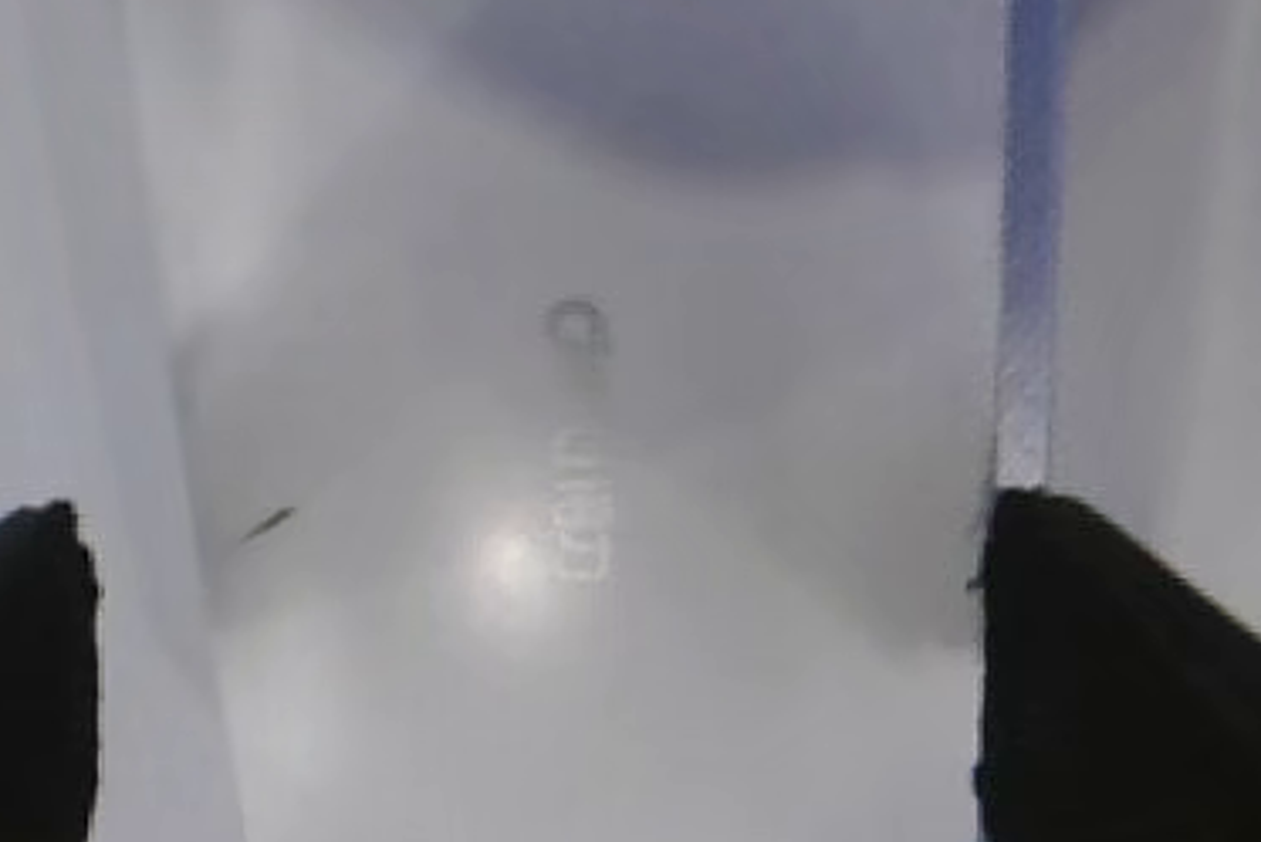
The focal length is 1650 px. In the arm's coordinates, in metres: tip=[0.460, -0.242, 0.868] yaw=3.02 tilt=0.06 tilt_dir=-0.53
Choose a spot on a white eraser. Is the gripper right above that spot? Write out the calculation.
White eraser: pixel (556, 184)
Where the gripper would land: (531, 564)
Gap right in the image ≈ 0.001 m
Gap up in the image ≈ 0.030 m
Image right, in the arm's axes = (cos(yaw), sin(yaw)) = (cos(3.02), sin(3.02)) = (-0.993, 0.121)
Image up, in the arm's axes = (-sin(yaw), cos(yaw)) = (-0.121, -0.993)
Move = gap right × image right + gap up × image up = 0.001 × (-0.993, 0.121) + 0.030 × (-0.121, -0.993) = (-0.005, -0.030) m
Goal = tip + move = (0.460, -0.242) + (-0.005, -0.030) = (0.455, -0.272) m
Distance to move = √((-0.005)² + (-0.030)²) = 0.030 m
Lined up (within 0.02 m)? 0.030 ≥ 0.02, so no
